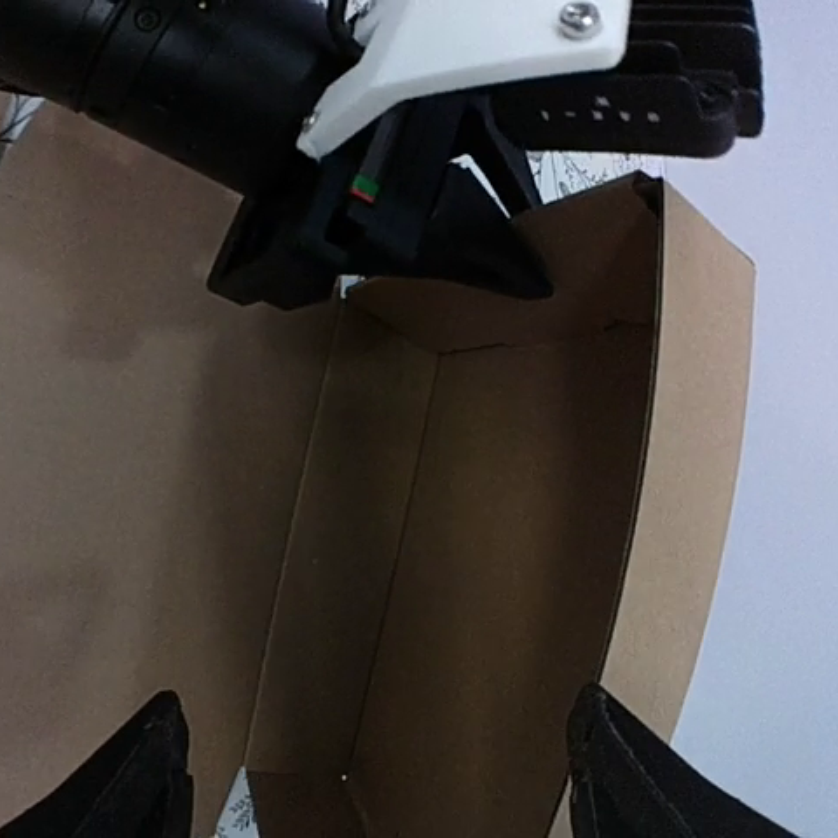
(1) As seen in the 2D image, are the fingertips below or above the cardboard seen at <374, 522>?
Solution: Below.
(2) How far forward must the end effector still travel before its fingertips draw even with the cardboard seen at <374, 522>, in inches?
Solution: Approx. 7.8 in.
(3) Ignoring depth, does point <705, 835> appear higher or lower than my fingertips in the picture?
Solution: Lower.
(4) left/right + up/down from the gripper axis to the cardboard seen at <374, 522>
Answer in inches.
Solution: 0.1 in right, 3.8 in down.
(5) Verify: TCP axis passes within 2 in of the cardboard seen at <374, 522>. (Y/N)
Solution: N
